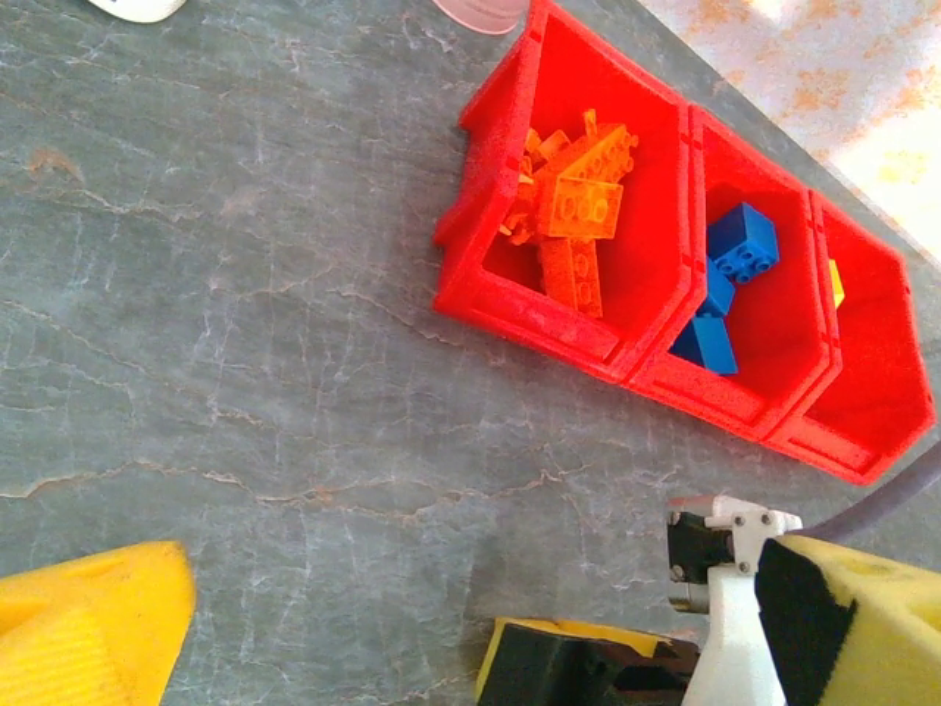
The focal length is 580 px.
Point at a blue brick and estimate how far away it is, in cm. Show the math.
Location: (743, 239)
Edges: (724, 217), (763, 271)
Size in pixels = sqrt((763 - 724)^2 + (271 - 217)^2) = 67 px
Actual size: about 4.6 cm
Distance from the camera = focal length * actual size / size in pixels = 580 * 4.6 / 67 = 39.8 cm
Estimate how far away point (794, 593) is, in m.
0.083
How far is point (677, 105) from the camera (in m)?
0.351
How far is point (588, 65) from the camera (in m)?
0.335
